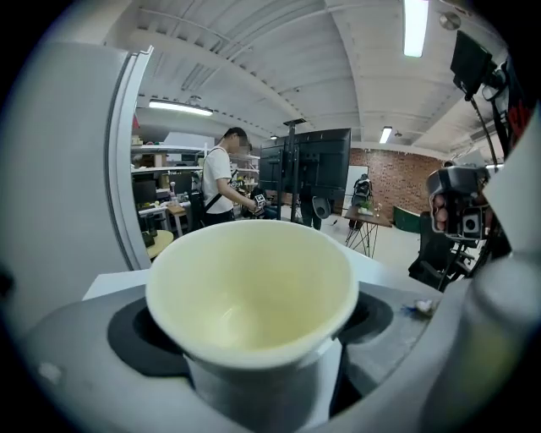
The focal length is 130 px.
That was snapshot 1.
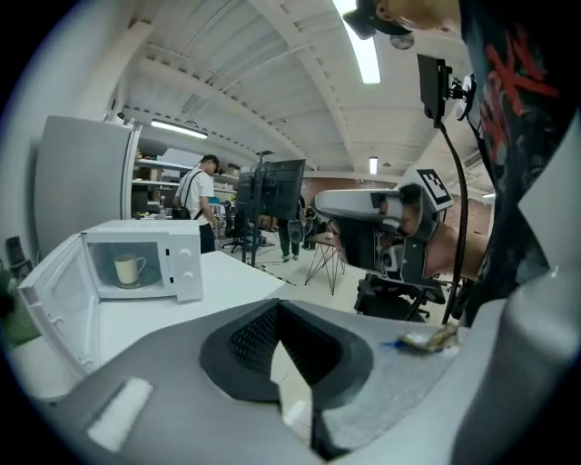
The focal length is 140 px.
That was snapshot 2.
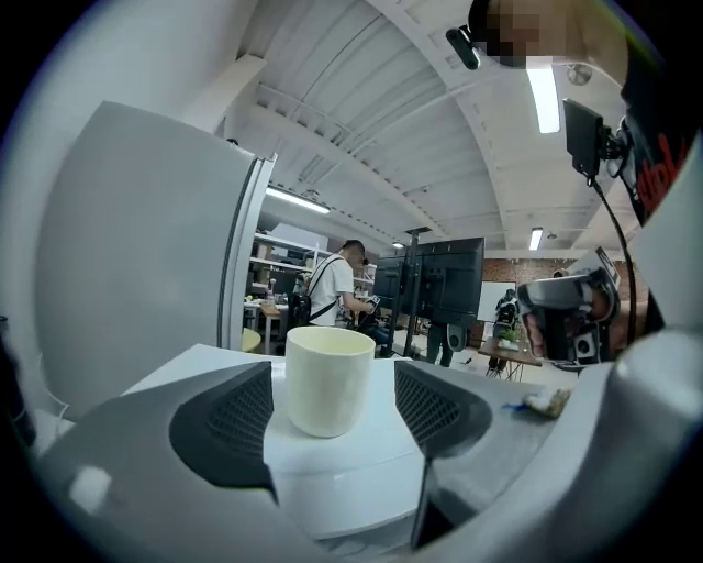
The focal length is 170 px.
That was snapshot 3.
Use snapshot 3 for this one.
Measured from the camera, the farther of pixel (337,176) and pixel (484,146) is pixel (337,176).
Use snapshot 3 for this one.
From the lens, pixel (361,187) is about 274.5 cm away.
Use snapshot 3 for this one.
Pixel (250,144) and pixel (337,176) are 142.7 cm apart.
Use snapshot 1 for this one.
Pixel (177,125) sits 227.9 cm from the camera.
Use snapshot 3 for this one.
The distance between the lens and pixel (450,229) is 369.5 cm.
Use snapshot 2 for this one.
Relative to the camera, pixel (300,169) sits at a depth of 145.8 cm.
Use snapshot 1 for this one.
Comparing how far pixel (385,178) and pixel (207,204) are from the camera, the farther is pixel (385,178).
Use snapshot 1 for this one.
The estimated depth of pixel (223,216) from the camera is 114.0 cm.
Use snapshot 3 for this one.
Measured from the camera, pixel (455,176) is 197.8 cm away.
